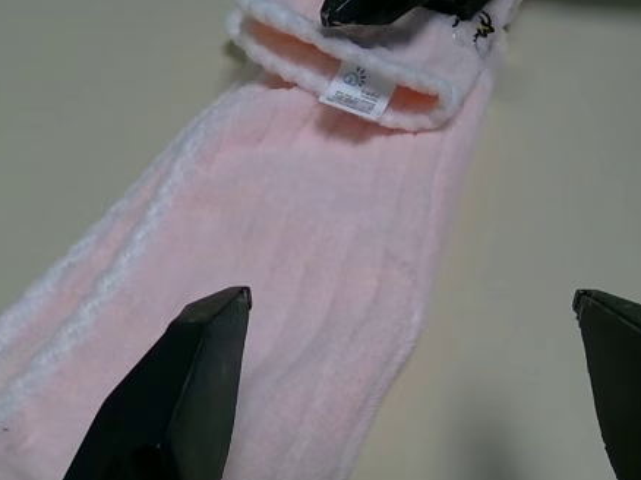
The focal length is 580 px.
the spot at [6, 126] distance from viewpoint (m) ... 0.290
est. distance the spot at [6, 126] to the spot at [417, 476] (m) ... 0.252
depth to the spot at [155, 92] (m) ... 0.301
